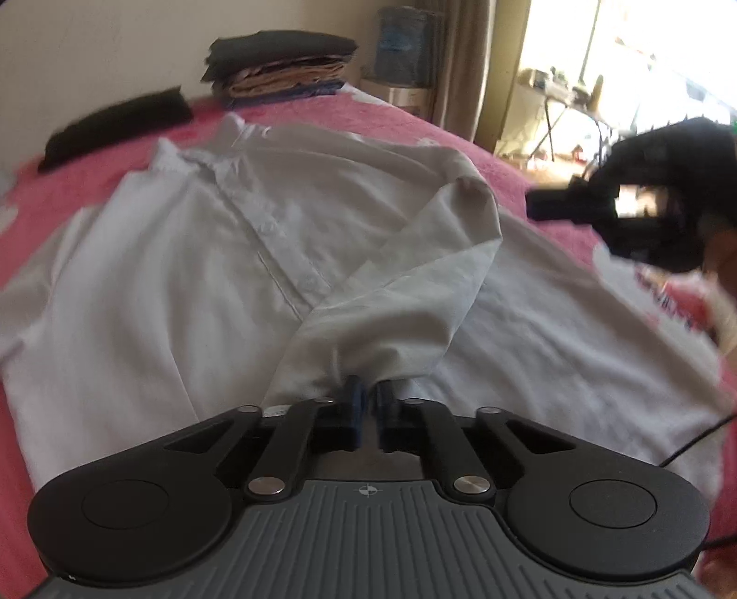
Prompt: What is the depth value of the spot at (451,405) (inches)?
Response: It's 7 inches away.

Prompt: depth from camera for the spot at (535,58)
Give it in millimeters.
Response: 1300 millimeters.

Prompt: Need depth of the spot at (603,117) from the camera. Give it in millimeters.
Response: About 1241 millimeters from the camera.

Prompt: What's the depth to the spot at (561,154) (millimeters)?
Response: The spot at (561,154) sits about 1847 millimeters away.

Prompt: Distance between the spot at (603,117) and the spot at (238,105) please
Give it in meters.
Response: 1.68 meters

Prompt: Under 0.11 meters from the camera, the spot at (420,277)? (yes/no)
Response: no

